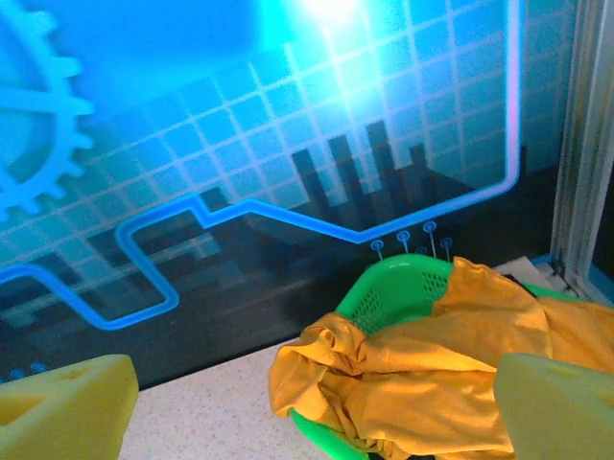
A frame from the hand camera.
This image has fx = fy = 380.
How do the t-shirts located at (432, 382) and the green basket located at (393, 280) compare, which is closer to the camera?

the t-shirts

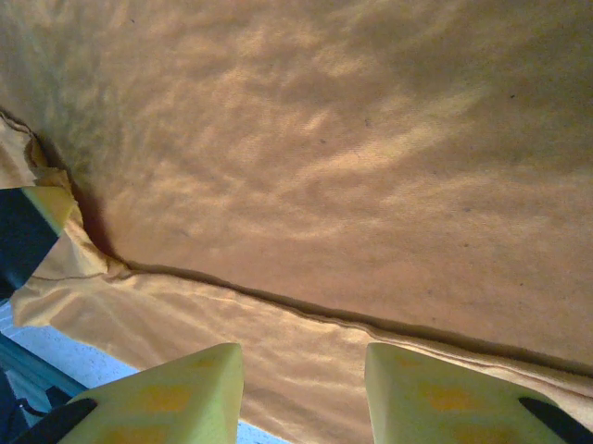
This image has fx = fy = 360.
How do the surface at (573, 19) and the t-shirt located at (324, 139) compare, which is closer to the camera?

the surface at (573, 19)

